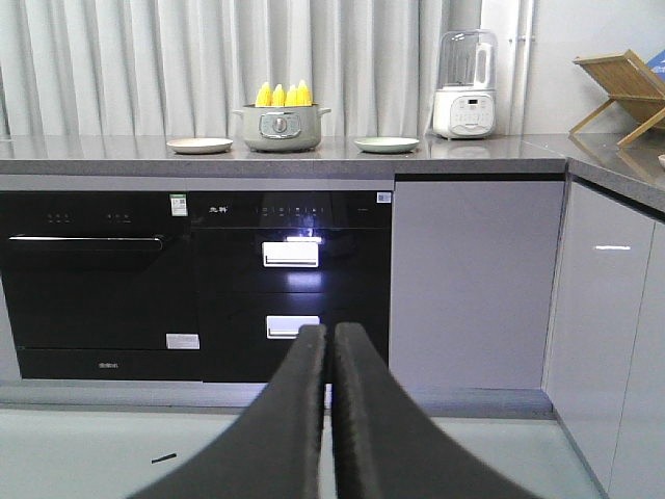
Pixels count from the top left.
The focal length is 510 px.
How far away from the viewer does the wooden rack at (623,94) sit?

1.72 meters

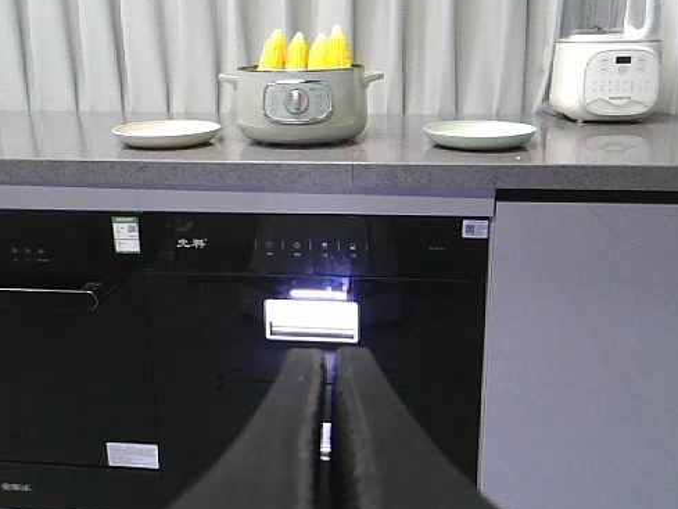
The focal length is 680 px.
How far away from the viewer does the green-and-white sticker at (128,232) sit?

1.18 meters

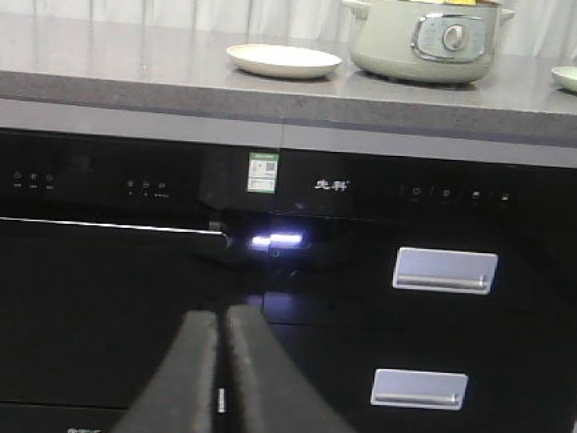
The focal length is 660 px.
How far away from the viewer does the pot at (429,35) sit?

1.07 meters

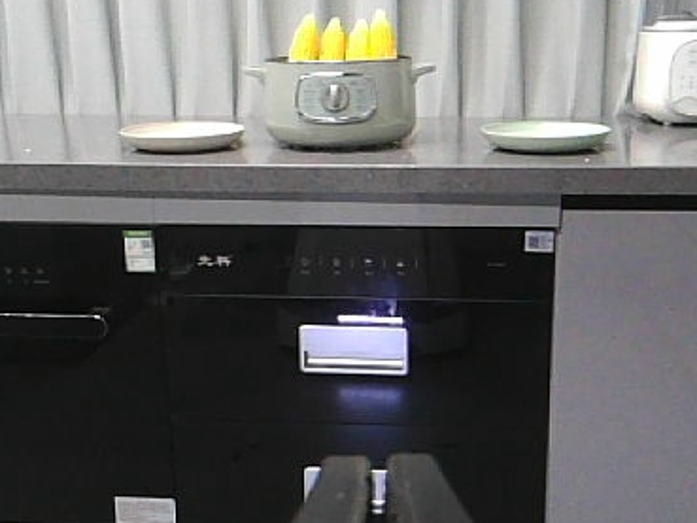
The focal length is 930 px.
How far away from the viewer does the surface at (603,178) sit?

1.29 meters

